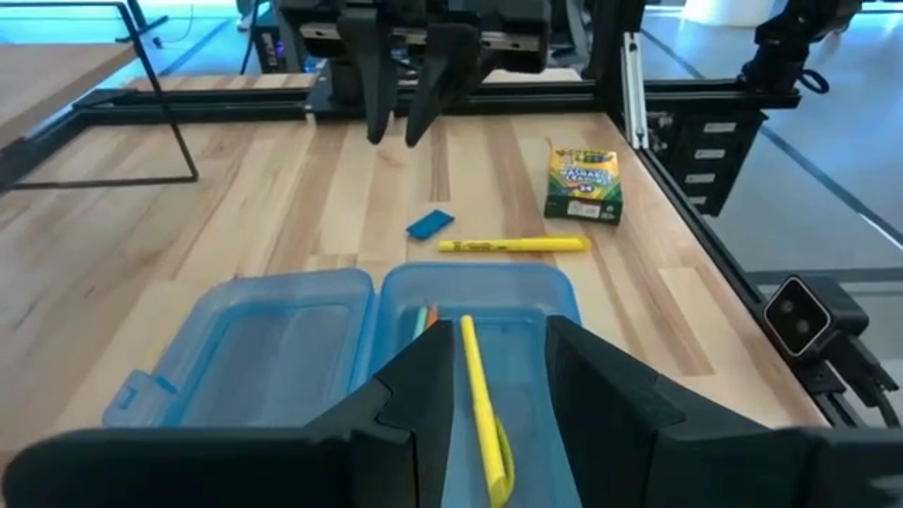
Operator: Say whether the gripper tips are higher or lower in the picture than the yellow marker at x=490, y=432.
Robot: higher
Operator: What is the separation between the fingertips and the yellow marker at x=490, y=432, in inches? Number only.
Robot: 7.3
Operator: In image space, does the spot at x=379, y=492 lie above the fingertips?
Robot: no
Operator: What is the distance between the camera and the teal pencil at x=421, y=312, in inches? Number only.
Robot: 14.1
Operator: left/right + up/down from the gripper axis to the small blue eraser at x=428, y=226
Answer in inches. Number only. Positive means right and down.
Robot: -1.5, 2.7
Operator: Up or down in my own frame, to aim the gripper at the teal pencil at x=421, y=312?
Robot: down
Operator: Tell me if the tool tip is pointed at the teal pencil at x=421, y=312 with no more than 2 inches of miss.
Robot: no
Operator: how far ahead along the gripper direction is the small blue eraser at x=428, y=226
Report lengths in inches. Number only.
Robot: 13.1
